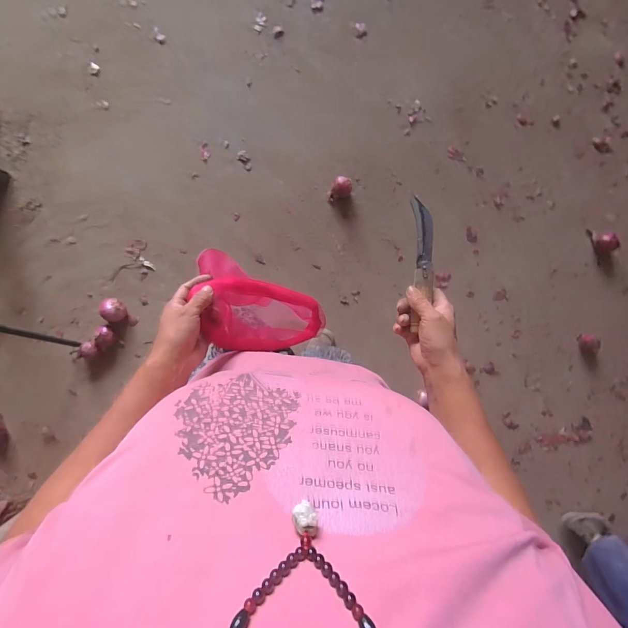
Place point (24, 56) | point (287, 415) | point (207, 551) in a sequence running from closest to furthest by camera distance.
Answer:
1. point (207, 551)
2. point (287, 415)
3. point (24, 56)

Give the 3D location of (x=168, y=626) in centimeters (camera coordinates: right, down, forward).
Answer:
(-6.2, 13.3, 14.7)

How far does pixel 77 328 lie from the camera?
1336 millimetres

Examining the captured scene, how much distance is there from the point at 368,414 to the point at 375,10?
5.383ft

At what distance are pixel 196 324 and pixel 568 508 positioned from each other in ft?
5.83

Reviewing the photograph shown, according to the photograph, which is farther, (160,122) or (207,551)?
(160,122)

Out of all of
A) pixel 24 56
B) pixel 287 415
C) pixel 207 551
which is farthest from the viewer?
pixel 24 56

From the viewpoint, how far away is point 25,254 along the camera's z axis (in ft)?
4.28

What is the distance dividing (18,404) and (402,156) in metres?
1.80

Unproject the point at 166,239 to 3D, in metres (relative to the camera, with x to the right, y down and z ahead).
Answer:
(-0.580, -0.293, 1.357)

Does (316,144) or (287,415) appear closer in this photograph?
(287,415)

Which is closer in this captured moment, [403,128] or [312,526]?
[312,526]

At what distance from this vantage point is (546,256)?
1406mm

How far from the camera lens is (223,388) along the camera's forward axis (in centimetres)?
26.9

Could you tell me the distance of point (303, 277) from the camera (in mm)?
1386

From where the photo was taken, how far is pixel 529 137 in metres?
1.38

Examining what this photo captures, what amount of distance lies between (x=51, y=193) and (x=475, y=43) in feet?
5.72

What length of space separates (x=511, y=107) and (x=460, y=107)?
0.711ft

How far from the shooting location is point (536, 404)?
1.44m

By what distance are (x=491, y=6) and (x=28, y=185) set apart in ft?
6.24

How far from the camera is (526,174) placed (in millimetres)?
1392

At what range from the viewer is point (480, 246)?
140.5 centimetres

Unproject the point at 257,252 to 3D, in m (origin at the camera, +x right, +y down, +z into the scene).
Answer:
(-0.222, -0.244, 1.366)
